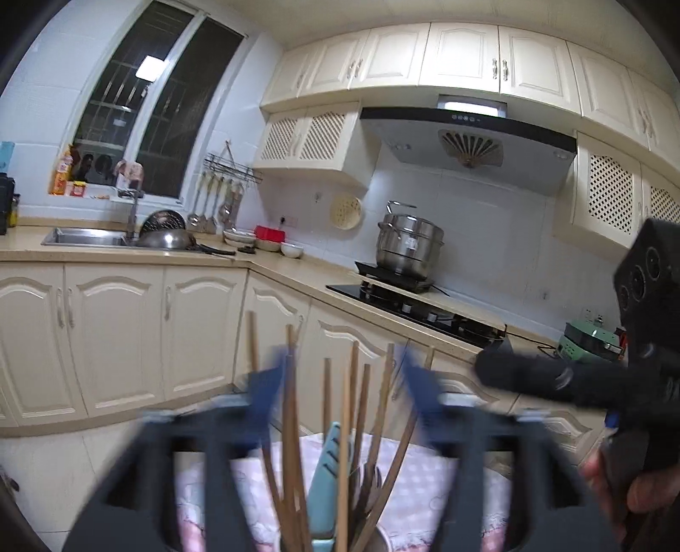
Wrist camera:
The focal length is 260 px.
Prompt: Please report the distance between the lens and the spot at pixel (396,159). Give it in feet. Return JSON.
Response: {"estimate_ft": 4.6}

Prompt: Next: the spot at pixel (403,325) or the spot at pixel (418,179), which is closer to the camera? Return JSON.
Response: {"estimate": "spot at pixel (403,325)"}

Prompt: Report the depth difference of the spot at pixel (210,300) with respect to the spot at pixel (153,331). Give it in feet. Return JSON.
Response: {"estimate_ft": 0.7}

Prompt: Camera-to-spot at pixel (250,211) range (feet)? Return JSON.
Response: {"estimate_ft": 5.7}

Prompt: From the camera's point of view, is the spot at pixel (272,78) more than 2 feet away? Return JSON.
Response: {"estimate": true}

